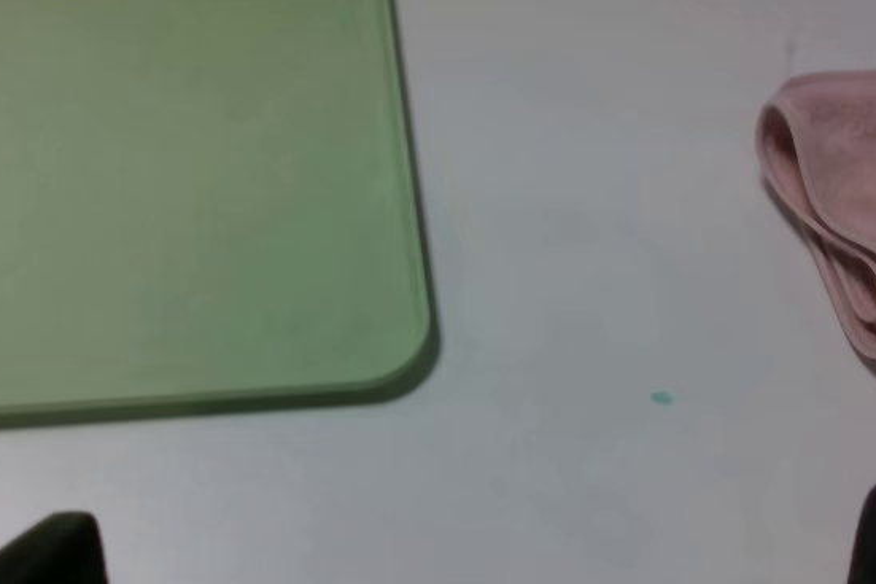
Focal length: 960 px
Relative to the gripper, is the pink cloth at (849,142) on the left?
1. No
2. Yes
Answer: 1.
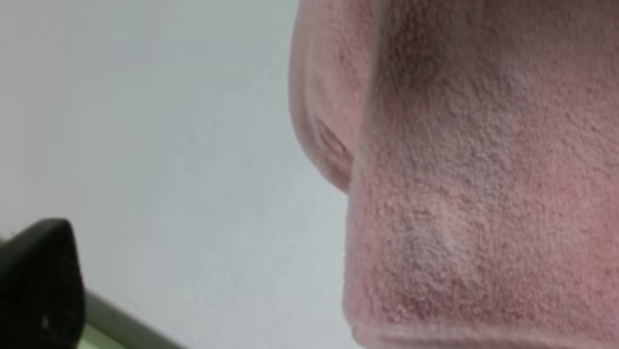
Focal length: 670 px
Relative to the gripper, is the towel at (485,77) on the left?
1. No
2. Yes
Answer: 1.
